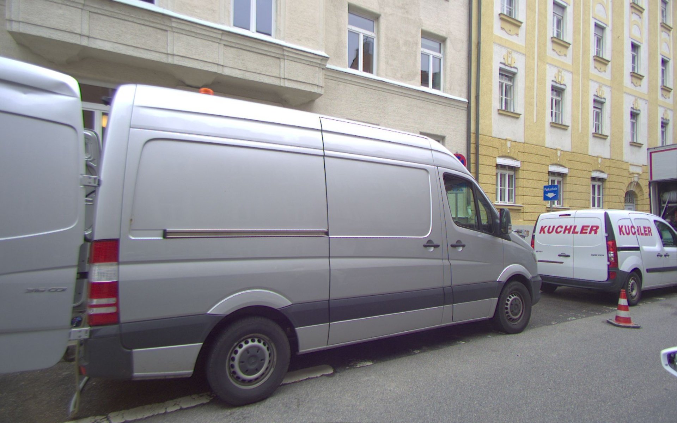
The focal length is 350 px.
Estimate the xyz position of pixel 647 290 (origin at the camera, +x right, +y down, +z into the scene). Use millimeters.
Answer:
(6691, 1614, 7589)

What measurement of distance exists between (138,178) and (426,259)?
2.88 metres

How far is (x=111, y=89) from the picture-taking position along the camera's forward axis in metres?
2.61

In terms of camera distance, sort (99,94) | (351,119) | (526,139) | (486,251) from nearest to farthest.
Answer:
(99,94), (351,119), (486,251), (526,139)

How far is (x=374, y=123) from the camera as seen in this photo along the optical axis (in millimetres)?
3869

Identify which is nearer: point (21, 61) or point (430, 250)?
point (21, 61)

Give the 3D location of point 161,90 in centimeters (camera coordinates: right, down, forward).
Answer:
(-143, -94, 276)

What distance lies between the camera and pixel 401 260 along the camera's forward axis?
3766 millimetres

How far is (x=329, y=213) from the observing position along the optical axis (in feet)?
11.1

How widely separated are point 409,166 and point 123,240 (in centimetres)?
291

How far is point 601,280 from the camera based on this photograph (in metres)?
6.37

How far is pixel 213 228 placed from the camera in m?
2.79

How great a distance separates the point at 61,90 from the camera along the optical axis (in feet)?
8.01

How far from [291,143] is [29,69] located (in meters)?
1.90

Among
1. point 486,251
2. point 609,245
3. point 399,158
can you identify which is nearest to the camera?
point 399,158

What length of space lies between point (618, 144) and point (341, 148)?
2228 centimetres

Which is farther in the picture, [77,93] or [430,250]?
[430,250]

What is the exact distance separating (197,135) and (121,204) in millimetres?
760

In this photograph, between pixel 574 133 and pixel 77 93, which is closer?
pixel 77 93

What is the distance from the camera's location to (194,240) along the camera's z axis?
2.74m

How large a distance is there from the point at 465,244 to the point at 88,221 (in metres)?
3.84

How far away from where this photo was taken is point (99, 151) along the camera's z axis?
8.19 feet

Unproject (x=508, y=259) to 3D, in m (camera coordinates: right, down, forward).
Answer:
(2.32, 0.61, 4.83)
